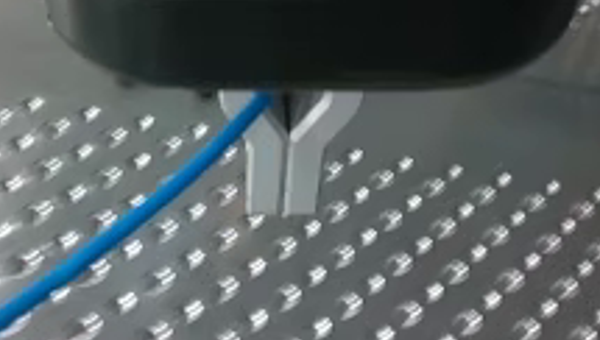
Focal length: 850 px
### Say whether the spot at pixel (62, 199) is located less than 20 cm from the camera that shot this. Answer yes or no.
no

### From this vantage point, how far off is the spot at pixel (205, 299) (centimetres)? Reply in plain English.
Estimated at 25.4 cm.

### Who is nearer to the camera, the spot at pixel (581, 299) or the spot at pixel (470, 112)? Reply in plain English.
The spot at pixel (581, 299) is nearer the lens.

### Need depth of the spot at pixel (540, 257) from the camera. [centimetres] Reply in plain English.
30.8 cm or so.

